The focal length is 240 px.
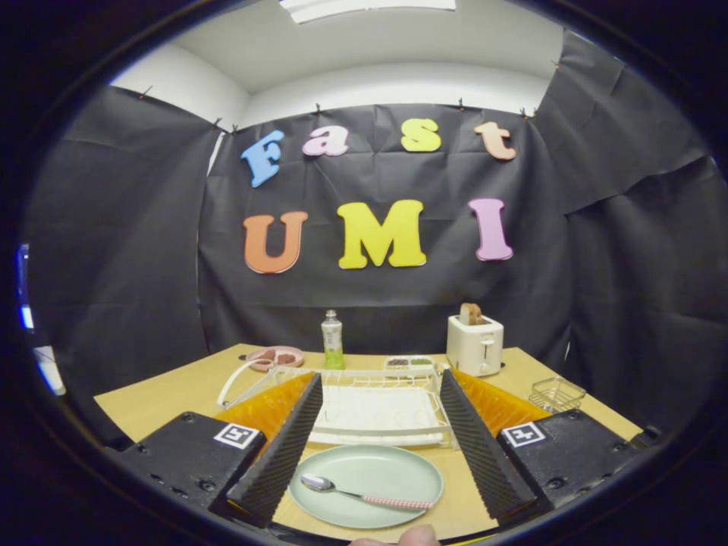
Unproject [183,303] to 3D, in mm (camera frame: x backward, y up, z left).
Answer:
(-850, -146, 808)

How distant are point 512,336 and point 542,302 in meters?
0.220

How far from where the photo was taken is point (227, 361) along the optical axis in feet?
2.312

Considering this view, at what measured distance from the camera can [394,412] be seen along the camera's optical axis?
0.400 m

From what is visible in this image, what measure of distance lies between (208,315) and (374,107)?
4.693 feet

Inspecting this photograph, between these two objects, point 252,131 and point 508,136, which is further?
point 252,131

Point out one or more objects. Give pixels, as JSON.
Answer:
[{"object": "bench", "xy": [179, 395]}, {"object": "black cloth wall", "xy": [119, 265]}, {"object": "plate", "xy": [365, 484]}]

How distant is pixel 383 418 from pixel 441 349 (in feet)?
1.914

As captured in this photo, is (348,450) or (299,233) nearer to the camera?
(348,450)

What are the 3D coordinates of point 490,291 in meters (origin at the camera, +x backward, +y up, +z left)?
(-0.895, -0.085, -0.510)

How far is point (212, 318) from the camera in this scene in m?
0.963

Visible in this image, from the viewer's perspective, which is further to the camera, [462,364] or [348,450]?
[462,364]

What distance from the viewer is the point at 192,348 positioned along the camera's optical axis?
844mm

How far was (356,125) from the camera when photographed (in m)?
0.986

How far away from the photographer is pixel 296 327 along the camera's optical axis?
0.957 m

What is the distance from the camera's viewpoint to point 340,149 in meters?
0.982

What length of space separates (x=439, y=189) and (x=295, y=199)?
619 mm

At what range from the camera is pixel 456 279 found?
35.80 inches
